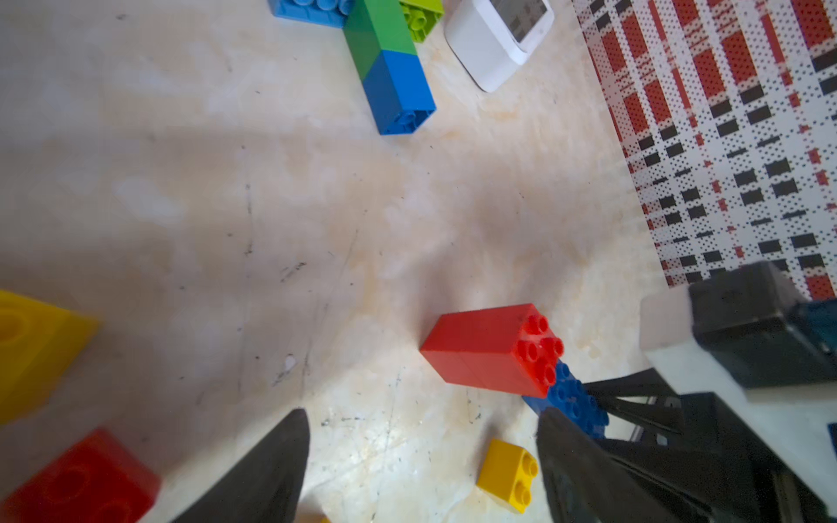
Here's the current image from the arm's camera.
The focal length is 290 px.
Can I get the width of the blue brick at pixel (396, 88)? Report lengths in inches. Just the number.
Answer:
1.7
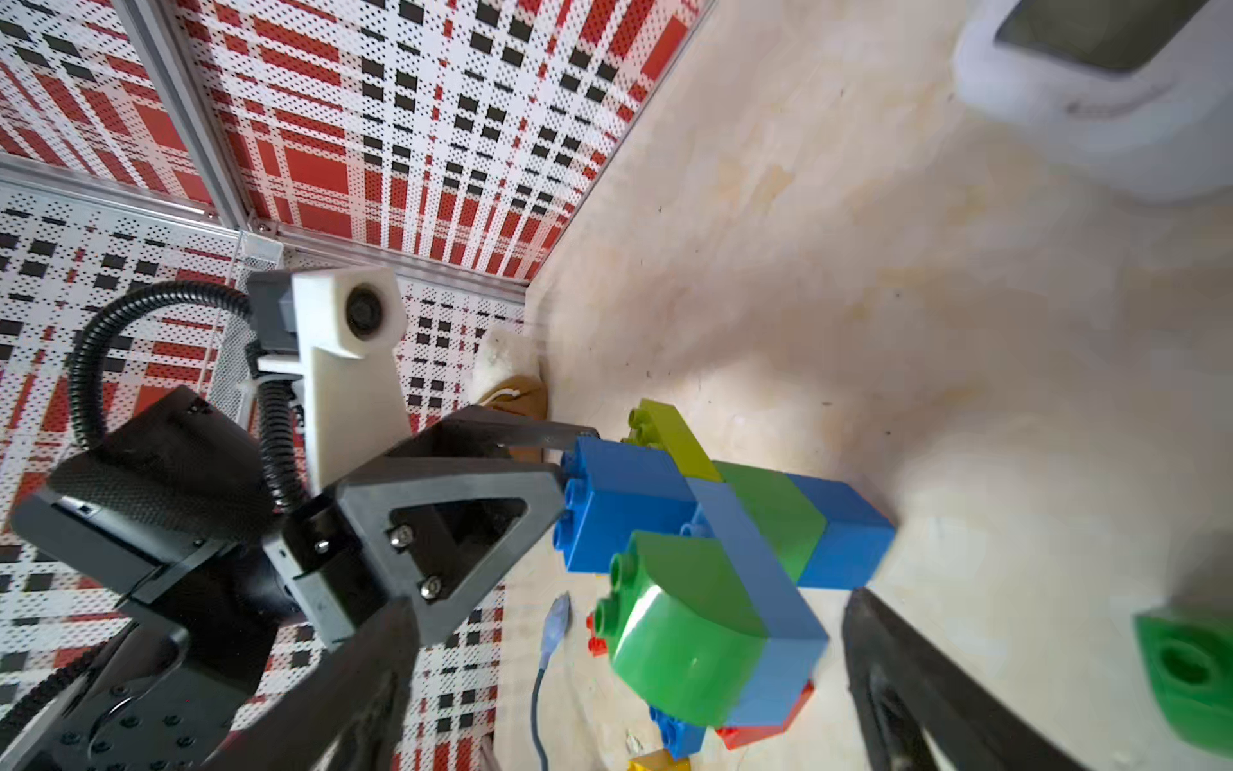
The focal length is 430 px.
Can I get the width of the green curved brick at pixel (678, 624)? Report lengths in inches. Just the number.
Answer:
1.6
